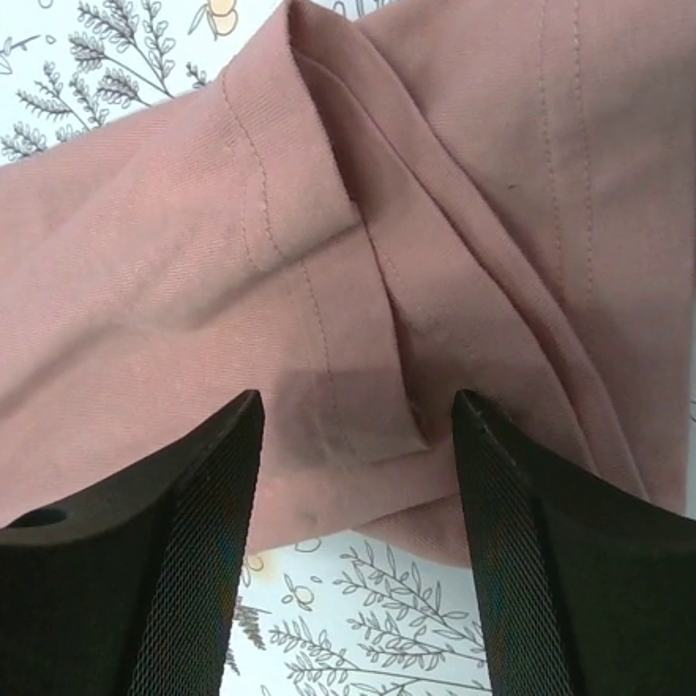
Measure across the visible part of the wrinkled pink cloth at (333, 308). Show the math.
Physical span ~ 12.8 cm
Endpoints: (264, 25), (390, 540)
Span in the image = sqrt((390 - 264)**2 + (540 - 25)**2) = 530 px
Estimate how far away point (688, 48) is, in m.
0.11
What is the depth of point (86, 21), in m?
0.18
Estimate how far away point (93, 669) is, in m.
0.06
